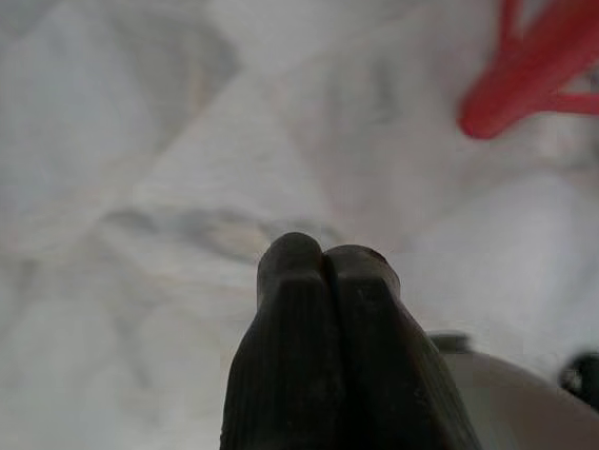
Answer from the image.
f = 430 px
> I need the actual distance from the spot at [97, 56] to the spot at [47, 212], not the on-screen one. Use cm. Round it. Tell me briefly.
Straight-line distance, the spot at [97, 56] to the spot at [47, 212]: 31 centimetres.
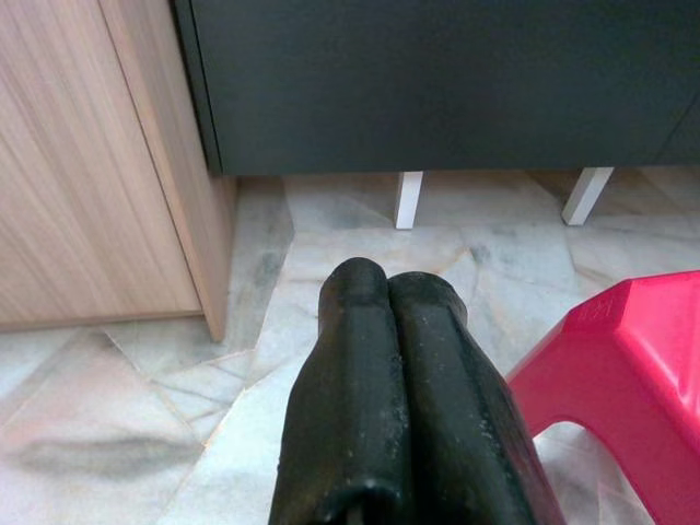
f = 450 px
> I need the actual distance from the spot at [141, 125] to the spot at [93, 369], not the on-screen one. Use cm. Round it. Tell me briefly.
Straight-line distance, the spot at [141, 125] to the spot at [93, 369]: 45 centimetres.
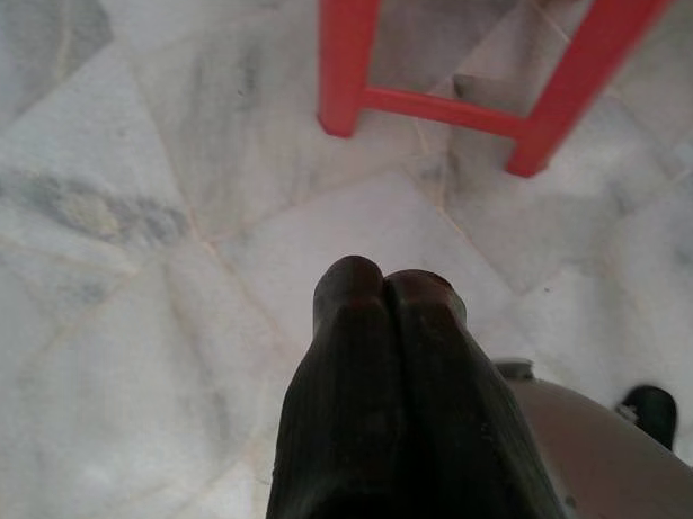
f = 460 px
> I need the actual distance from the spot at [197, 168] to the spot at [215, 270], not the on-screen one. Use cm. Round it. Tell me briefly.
Straight-line distance, the spot at [197, 168] to the spot at [215, 270]: 16 centimetres.
